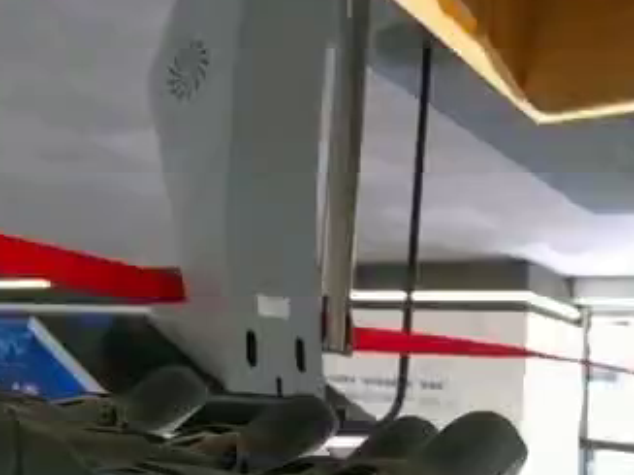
> In terms of distance to the camera, which is greater: the surface at [326, 2] or the surface at [444, 72]?
The surface at [444, 72] is the more distant one.
> From where this photo was taken, how far away is the surface at [220, 115]?
The depth is 1.21 m.
> The surface at [474, 150] vs the surface at [204, 210], which is nearer the lens?
Looks like the surface at [204, 210].
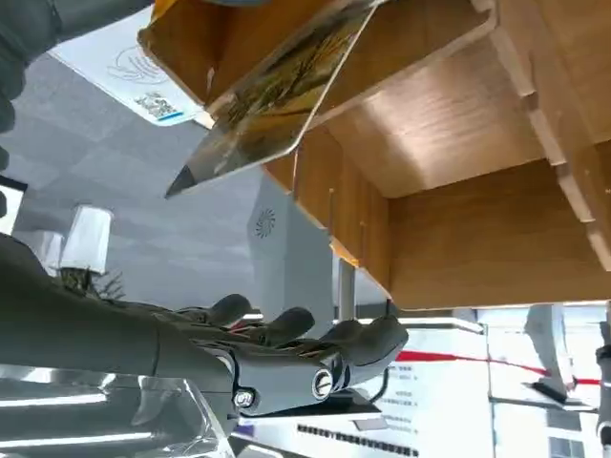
> In terms of distance to the camera, which is greater: the surface at [516, 117] or the card at pixel [277, 94]?
The surface at [516, 117] is the more distant one.
> From where this photo was taken, how far away is the surface at [579, 389]?
The depth is 3.07 m.
> The surface at [351, 405] vs the surface at [444, 437], which is nearer the lens?
Looks like the surface at [351, 405].
